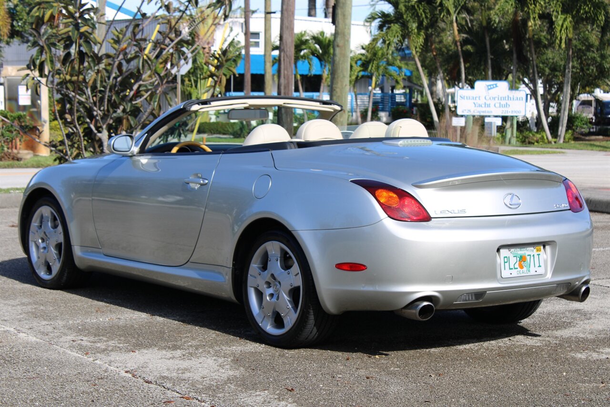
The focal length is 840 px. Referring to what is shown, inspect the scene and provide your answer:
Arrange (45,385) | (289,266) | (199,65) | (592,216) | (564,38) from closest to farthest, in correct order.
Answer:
(45,385) < (289,266) < (592,216) < (199,65) < (564,38)

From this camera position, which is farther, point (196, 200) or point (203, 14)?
point (203, 14)

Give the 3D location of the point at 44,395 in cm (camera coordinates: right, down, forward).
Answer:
(-124, 91, 399)

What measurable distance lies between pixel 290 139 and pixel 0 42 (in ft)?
124

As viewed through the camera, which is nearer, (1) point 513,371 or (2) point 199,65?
(1) point 513,371

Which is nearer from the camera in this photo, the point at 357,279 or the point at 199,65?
the point at 357,279

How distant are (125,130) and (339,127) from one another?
22.6 feet

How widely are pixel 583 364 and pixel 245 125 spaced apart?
115 inches

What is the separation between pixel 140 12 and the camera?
40.5ft

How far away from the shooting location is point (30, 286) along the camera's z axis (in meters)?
6.83

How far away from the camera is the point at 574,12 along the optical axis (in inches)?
1299

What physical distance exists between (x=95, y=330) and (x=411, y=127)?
2.53 meters

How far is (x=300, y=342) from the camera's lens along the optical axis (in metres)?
4.78

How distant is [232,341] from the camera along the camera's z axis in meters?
5.05

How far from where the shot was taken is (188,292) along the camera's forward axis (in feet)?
20.3

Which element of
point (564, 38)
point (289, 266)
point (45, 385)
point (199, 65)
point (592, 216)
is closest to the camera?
point (45, 385)

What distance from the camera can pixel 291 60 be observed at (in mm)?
17516

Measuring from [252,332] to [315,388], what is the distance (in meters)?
1.24

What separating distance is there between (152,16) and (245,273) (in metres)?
7.74

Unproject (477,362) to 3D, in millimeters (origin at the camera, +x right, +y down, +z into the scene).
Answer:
(945, 874, 4613)

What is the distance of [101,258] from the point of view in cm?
622

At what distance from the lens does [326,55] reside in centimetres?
5138

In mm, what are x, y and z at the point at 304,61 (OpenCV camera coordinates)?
(-15, -8861, 52562)
